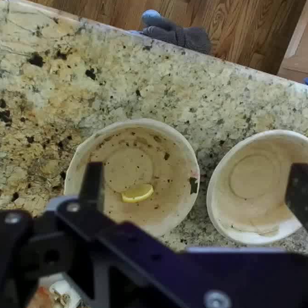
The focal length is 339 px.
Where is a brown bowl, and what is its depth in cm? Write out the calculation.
Position in the image: (129, 165)
Edges: (81, 143), (195, 200)
Span in the image = √((195 − 81)² + (200 − 143)²) = 127 px
True span ≈ 20.1 cm
Distance = focal length × true span / span in the image = 339 × 20.1 / 127 = 53.7 cm
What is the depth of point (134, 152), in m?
0.555
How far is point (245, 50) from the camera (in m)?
1.544
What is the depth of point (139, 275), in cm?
8.0
